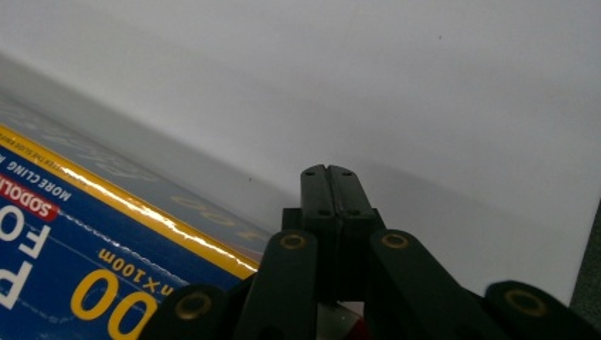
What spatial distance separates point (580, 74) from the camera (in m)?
0.152

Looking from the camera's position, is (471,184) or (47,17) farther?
(47,17)

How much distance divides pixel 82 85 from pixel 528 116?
0.233 metres

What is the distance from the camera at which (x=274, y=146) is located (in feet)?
0.501

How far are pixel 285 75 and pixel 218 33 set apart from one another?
1.73 inches

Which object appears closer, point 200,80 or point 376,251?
point 376,251

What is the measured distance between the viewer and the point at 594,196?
0.144 m

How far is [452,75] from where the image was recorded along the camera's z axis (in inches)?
6.01

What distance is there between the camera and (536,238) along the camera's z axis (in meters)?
0.143

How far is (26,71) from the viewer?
17.2 centimetres

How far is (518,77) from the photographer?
5.94 inches

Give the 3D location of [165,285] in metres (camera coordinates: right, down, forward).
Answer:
(-0.040, 0.035, 0.092)

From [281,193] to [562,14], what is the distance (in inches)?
6.66

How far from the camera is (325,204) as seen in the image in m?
0.085

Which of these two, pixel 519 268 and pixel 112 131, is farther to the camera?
pixel 112 131

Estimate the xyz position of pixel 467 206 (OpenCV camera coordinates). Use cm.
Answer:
(8.0, 1.7, 14.7)

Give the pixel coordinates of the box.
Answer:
(85, 255)

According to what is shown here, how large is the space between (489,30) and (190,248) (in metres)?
0.172
